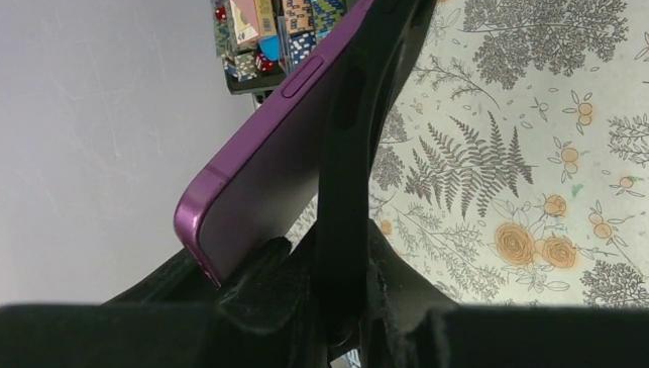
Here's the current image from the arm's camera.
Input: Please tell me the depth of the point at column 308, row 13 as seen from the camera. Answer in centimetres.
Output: I'd say 45.8cm.
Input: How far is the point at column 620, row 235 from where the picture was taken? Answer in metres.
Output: Estimated at 0.304m.
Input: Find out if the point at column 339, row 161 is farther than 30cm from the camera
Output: No
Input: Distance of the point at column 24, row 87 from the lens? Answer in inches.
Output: Somewhere near 25.4in.
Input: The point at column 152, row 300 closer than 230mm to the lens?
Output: Yes
